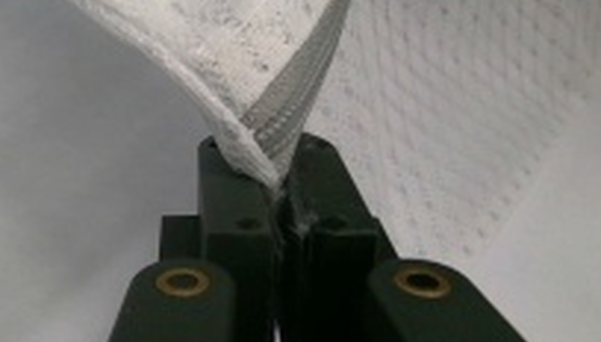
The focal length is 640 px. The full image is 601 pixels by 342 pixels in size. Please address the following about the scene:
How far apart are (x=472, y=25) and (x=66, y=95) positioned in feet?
0.39

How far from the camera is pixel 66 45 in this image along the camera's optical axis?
4.84 inches

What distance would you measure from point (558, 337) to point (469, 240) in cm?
3.4

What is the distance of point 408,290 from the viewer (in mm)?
72

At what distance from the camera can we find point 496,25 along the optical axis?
0.633ft

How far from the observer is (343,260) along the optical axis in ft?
0.26

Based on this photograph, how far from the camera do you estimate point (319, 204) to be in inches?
3.32

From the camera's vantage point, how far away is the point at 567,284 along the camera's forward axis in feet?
0.59

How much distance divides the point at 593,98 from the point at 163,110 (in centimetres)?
14.0

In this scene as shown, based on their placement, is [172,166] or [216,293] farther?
[172,166]

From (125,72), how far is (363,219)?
0.07m

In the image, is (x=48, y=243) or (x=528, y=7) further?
(x=528, y=7)

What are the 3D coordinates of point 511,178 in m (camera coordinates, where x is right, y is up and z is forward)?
(0.054, -0.002, 0.179)

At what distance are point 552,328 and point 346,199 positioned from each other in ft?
0.35

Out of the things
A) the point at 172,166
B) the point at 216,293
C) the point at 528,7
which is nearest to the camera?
the point at 216,293

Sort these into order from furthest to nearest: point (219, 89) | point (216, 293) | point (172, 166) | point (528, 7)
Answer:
1. point (528, 7)
2. point (172, 166)
3. point (219, 89)
4. point (216, 293)

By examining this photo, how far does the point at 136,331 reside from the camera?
0.203 ft

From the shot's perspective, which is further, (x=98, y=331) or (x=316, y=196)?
(x=98, y=331)

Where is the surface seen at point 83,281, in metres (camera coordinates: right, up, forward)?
(-0.040, -0.020, 0.113)

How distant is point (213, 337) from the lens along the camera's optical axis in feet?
0.21

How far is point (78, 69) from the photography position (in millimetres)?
123

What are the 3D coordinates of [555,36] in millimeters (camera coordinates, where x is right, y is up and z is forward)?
(75, 40, 206)
